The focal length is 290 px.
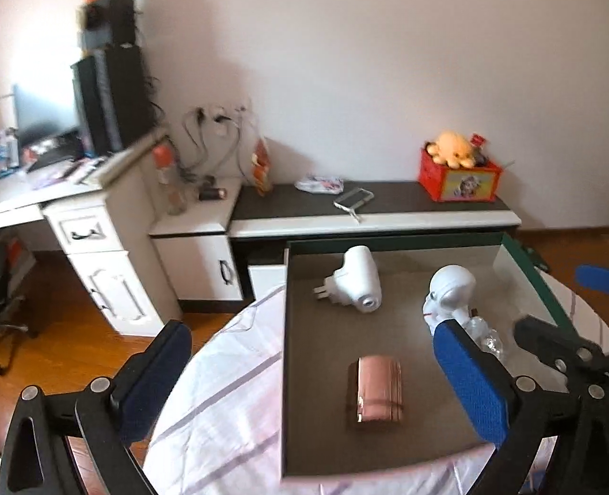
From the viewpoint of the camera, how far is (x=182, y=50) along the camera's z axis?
86.8 cm

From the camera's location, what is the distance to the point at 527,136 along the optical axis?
43.00 inches

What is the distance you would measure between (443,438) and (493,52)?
1.41 m

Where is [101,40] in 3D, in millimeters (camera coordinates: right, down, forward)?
(-665, -659, 593)

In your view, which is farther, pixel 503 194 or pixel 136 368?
pixel 503 194

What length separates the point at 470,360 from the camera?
0.08 metres

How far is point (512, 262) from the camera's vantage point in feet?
0.96

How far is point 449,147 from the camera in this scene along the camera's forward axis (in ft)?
3.22

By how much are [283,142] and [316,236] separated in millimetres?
440

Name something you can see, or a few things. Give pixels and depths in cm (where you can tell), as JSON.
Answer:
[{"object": "clear glass bottle", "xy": [488, 338]}, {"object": "rose-gold case", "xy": [376, 395], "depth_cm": 18.3}, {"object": "low black-topped cabinet", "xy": [374, 210], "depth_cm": 104.2}, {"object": "shallow grey box", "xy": [297, 400], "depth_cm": 21.5}, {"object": "white desk", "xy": [31, 200]}, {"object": "plush toy", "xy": [452, 148], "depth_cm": 97.3}]

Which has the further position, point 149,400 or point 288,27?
point 288,27

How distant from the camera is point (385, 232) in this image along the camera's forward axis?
959 millimetres

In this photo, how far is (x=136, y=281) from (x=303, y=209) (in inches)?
25.33

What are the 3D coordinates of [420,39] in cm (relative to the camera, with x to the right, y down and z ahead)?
(45.1, -81.2, 86.9)

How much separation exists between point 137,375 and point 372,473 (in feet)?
0.49

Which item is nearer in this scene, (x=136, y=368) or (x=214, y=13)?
(x=136, y=368)

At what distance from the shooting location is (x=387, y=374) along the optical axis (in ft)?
0.64

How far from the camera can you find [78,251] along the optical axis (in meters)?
0.77
